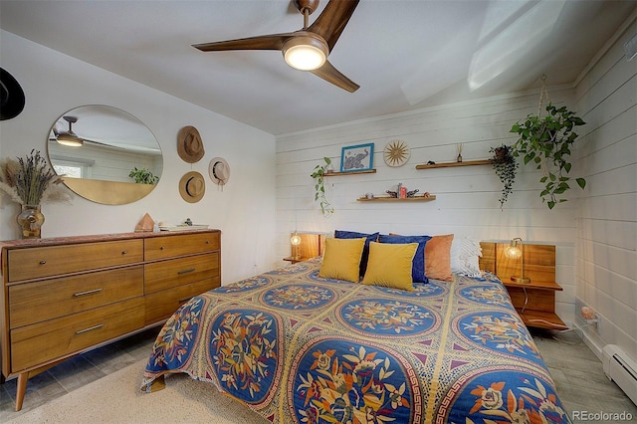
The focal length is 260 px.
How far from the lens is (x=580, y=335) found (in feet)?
8.20

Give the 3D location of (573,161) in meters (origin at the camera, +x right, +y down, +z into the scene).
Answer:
(2.57, -0.51, 2.63)

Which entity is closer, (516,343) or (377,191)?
(516,343)

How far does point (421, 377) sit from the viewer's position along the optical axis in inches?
43.3

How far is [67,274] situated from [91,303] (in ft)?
0.94

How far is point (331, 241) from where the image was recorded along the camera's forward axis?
2.68 m

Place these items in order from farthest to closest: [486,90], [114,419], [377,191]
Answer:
[377,191] → [486,90] → [114,419]

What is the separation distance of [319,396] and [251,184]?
3.22m

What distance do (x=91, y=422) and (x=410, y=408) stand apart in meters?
1.90

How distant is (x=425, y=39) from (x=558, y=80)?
5.55 ft

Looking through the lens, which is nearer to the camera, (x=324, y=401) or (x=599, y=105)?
(x=324, y=401)

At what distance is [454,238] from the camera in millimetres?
2986

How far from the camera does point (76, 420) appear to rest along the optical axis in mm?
1600

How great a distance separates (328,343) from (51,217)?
247 centimetres

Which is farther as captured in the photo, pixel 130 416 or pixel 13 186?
pixel 13 186

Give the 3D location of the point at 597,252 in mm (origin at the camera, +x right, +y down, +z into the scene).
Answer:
(2408, 348, 2254)

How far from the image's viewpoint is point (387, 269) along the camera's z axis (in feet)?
7.41

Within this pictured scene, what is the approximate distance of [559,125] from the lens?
2326 millimetres

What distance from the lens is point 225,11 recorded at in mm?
1729

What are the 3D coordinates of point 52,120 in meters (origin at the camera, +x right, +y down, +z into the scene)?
(-2.20, -0.75, 2.16)

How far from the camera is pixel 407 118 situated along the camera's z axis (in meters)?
3.40

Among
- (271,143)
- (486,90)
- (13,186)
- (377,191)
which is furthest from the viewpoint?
(271,143)

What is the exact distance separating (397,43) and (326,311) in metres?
2.05
